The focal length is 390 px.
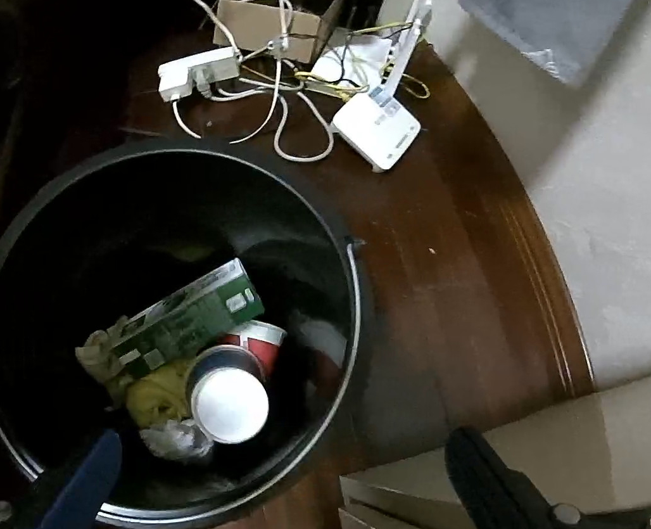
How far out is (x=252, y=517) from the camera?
353mm

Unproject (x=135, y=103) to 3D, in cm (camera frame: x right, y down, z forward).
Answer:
(-30.9, -28.5, 56.6)

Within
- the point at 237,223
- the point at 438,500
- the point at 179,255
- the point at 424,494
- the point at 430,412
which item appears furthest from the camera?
the point at 430,412

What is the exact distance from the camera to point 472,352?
49.2 cm

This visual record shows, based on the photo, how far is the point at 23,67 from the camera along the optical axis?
1.488 ft

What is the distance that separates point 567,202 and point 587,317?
0.517ft

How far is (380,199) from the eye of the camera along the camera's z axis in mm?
566

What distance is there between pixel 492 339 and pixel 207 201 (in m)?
0.422

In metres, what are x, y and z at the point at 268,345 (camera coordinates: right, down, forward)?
(-0.048, 0.069, 0.323)

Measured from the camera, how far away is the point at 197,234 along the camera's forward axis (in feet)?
1.045

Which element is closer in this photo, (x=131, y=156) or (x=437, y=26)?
(x=131, y=156)

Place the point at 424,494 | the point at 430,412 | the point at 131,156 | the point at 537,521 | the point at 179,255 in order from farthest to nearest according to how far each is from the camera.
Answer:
the point at 430,412 → the point at 179,255 → the point at 131,156 → the point at 424,494 → the point at 537,521

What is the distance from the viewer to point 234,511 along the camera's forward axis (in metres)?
0.152

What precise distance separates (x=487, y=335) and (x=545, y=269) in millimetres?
137

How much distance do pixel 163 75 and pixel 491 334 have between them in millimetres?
639

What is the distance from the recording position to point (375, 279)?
0.508 meters

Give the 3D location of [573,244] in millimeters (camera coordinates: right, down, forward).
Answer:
(346, -39, 463)

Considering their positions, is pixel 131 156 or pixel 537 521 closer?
pixel 537 521

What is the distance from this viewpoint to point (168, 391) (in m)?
0.300

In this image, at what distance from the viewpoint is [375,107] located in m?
0.586

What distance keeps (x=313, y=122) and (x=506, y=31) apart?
0.377 metres

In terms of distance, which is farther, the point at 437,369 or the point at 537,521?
the point at 437,369

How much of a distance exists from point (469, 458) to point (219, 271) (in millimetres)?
257
